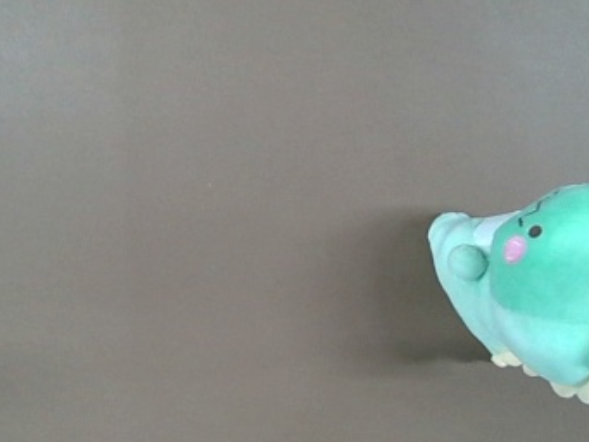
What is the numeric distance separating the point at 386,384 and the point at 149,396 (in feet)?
0.673

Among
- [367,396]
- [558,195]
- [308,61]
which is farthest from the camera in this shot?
[367,396]

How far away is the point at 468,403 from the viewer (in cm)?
59.0

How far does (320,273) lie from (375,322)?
6.3 centimetres

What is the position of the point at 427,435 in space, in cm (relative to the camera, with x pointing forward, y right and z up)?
(59.2, 11.5, -18.8)

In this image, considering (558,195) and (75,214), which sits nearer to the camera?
(558,195)

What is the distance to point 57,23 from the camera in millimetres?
528

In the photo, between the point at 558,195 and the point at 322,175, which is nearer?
the point at 558,195

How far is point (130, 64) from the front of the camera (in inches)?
21.08

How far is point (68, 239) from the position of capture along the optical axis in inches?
21.70

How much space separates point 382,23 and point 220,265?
0.780 feet

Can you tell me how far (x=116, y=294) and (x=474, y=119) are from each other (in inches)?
13.03

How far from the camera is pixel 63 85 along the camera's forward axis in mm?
534

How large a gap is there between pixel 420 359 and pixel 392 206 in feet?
0.445

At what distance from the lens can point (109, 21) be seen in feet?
1.739

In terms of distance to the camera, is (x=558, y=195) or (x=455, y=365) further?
(x=455, y=365)

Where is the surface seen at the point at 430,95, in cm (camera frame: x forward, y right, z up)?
(55.3, 11.0, 10.2)

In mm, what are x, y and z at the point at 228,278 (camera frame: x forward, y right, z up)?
(563, -56, -49)

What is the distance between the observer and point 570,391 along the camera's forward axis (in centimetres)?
43.2

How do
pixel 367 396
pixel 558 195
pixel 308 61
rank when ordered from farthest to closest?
pixel 367 396 → pixel 308 61 → pixel 558 195

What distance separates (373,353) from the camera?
0.579m

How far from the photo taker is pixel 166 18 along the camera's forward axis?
20.96 inches

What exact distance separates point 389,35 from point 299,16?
2.91 inches
